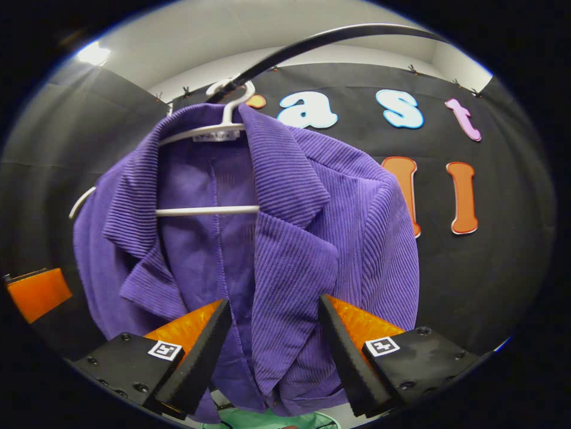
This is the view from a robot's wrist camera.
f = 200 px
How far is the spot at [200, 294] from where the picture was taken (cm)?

approx. 17.3 centimetres

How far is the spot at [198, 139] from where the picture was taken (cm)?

approx. 18.7 centimetres

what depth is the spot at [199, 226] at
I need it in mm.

approx. 178 millimetres

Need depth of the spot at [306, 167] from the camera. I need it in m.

approx. 0.169 metres

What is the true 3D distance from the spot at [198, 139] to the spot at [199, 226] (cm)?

approx. 11.3 centimetres

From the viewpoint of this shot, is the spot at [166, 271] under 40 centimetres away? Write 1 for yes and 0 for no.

1

